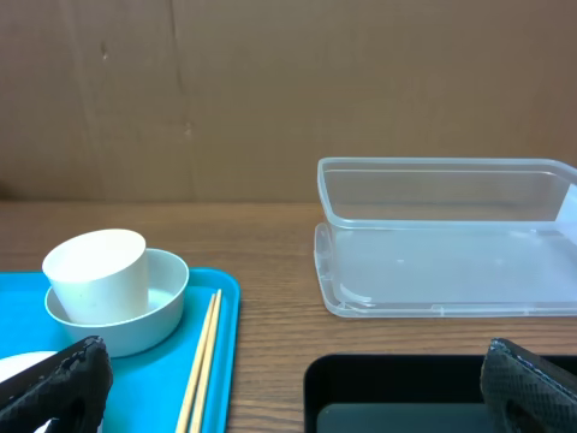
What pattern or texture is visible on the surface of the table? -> A brown wood grain
Give me the depth of point (245, 142). -> 0.601m
Checking: how far is the brown cardboard wall at pixel (275, 84) from my camera right now? -> 0.560m
depth from camera for point (291, 176) -> 0.625m
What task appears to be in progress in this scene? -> The gripper appears to be handling or arranging tableware and containers on a table.
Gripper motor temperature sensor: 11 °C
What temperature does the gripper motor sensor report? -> 11 °C
Which is further off, point (15, 290) or point (575, 158)? -> point (575, 158)
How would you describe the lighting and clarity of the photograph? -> The scene is evenly lit and the main objects are reasonably clear.
